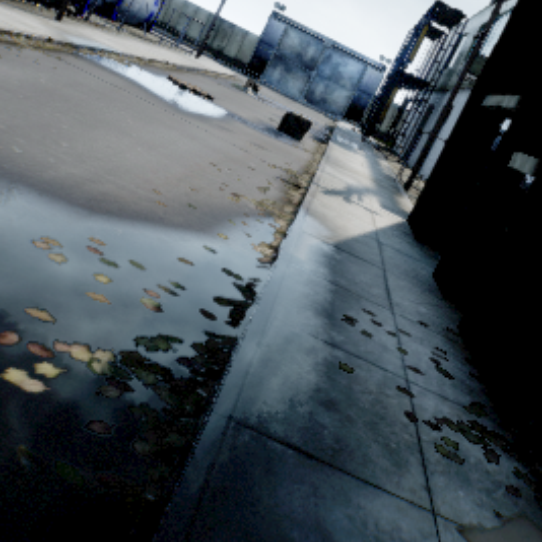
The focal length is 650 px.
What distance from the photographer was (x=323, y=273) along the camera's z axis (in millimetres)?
7868

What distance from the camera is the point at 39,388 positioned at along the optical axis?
3.98 m

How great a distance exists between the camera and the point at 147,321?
17.3 ft

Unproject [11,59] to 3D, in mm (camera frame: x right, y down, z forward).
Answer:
(-4898, -4119, 12718)

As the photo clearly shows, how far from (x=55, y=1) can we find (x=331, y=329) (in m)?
24.0

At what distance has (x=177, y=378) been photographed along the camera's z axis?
15.4 feet

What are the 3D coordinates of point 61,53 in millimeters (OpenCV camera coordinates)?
(-5201, -5572, 16575)

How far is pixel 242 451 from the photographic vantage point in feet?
12.7

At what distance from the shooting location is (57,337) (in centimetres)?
454

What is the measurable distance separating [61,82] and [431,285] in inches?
323

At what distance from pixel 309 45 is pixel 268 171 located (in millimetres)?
46204

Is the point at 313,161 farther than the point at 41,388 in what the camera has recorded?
Yes

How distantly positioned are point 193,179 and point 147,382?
20.3 feet

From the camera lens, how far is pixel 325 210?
11.7 m

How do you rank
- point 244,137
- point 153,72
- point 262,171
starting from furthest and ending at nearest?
point 153,72
point 244,137
point 262,171

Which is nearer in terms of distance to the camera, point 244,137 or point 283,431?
point 283,431

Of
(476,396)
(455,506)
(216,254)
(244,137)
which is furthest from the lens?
(244,137)

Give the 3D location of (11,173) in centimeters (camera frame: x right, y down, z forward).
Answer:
(-259, -105, 696)

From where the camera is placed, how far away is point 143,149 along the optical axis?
1067 cm

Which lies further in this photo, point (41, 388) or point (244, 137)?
point (244, 137)

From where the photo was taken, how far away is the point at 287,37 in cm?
5652

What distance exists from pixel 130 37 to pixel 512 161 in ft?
85.0

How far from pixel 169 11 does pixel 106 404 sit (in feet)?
193
